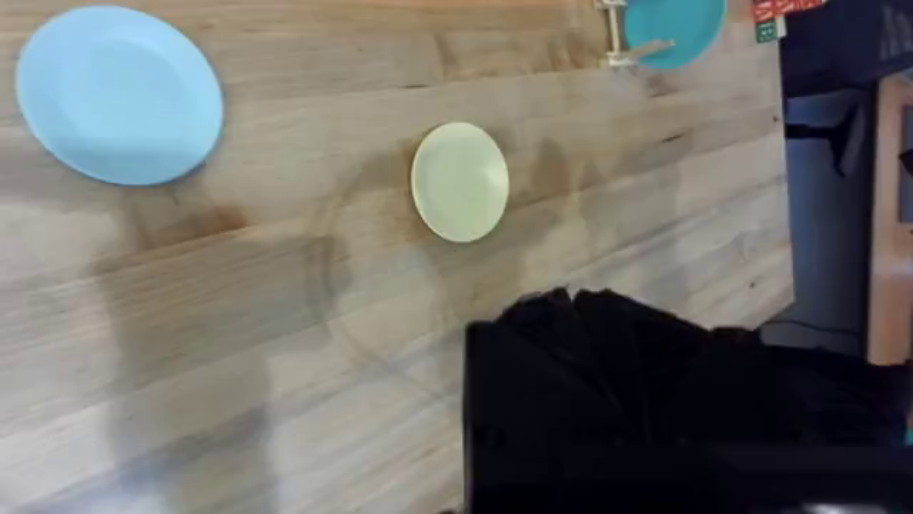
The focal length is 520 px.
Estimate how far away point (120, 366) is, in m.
0.353
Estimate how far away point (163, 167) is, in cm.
35.6
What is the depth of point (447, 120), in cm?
49.8
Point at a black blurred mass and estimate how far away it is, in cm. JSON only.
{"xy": [671, 400], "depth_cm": 13.7}
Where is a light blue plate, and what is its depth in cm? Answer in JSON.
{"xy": [120, 94], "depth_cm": 34.3}
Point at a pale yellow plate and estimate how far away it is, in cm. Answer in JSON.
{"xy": [460, 182], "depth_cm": 50.7}
